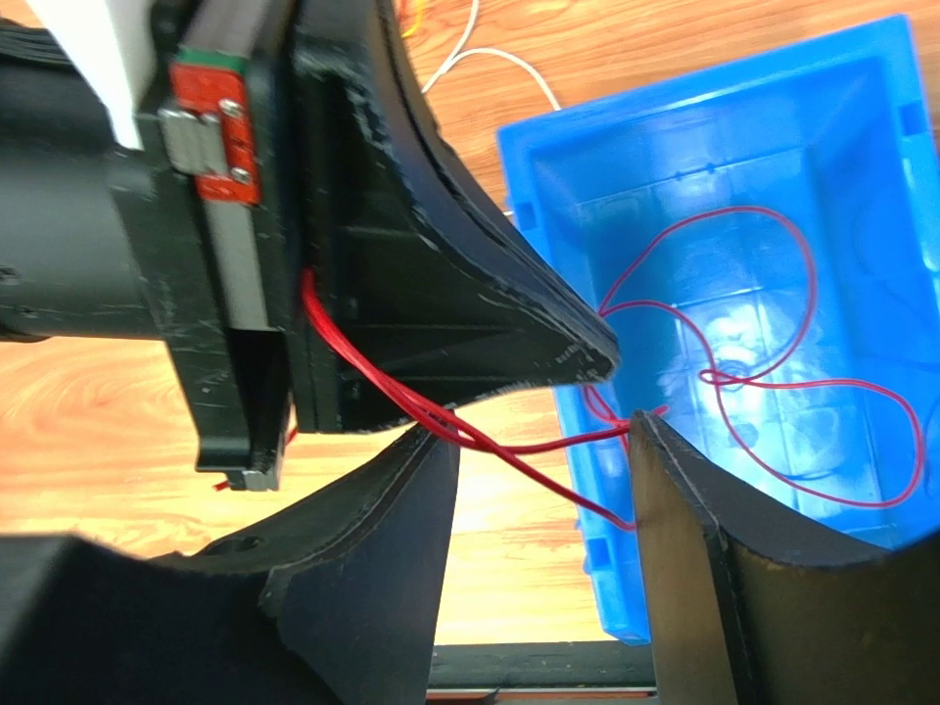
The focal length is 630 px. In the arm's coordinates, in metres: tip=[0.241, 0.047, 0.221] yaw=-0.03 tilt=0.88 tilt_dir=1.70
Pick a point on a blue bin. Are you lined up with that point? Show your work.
Blue bin: pixel (788, 130)
Going straight down, the gripper lands at: (613, 373)
Offset right in the image ≈ 0.084 m
Offset up in the image ≈ 0.115 m
Image right, in the arm's axes = (cos(yaw), sin(yaw)) = (cos(-0.03), sin(-0.03)) = (1.000, -0.030)
Image up, in the arm's axes = (-sin(yaw), cos(yaw)) = (0.030, 1.000)
Move = offset right × image right + offset up × image up = 0.084 × (1.000, -0.030) + 0.115 × (0.030, 1.000) = (0.087, 0.112) m
New position = tip + move = (0.241, 0.047) + (0.087, 0.112) = (0.328, 0.159) m
Distance to move = √(0.087² + 0.112²) = 0.142 m
Lined up (within 0.02 m)? 0.142 ≥ 0.02, so no
